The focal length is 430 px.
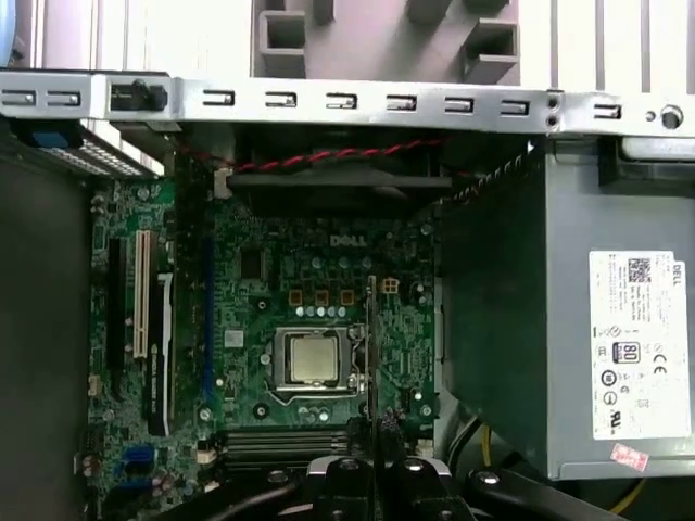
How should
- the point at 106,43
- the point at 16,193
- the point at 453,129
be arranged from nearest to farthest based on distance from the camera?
the point at 453,129, the point at 16,193, the point at 106,43

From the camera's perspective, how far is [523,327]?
196 millimetres

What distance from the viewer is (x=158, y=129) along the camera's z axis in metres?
0.169

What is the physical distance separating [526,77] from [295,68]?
0.597 feet

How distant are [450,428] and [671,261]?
0.659 ft

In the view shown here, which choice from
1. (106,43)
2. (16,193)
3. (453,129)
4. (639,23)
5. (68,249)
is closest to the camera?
(453,129)

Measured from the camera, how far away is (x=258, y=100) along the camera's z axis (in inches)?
6.12

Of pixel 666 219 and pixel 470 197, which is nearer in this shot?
pixel 666 219

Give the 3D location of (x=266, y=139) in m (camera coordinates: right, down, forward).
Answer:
(-0.031, -0.050, 0.170)

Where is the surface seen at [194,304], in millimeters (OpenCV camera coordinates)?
(-93, 23, 265)

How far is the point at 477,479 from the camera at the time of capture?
0.355ft

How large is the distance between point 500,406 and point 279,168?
0.162m

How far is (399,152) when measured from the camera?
17.2 cm

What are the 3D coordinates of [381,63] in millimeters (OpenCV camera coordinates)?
(27, -156, 328)

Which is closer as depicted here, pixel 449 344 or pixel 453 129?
pixel 453 129

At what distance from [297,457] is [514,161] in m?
0.240

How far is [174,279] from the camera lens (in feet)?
0.772

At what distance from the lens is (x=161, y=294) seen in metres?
0.236

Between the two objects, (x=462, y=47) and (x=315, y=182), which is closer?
(x=315, y=182)

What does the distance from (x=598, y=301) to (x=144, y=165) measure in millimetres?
268

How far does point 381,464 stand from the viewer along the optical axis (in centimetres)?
12.6

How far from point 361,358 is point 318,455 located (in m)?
0.075

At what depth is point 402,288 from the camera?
0.316 m
